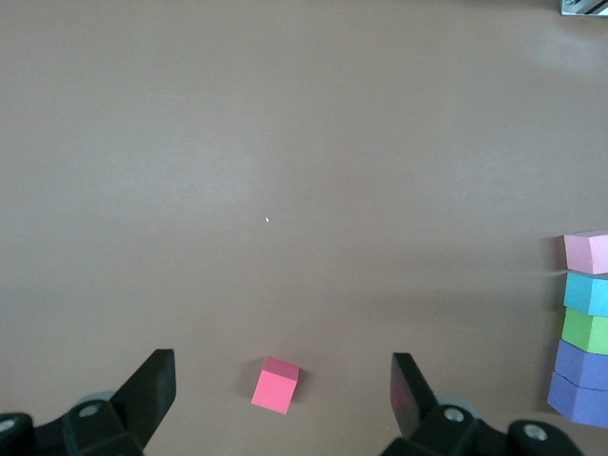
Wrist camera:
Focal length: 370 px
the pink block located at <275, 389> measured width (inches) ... 2.4
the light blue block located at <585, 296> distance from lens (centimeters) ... 58.3
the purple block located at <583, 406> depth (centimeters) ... 58.7
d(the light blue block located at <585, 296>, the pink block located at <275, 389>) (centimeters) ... 51.8
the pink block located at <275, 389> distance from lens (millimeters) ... 592
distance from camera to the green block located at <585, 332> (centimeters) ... 58.8
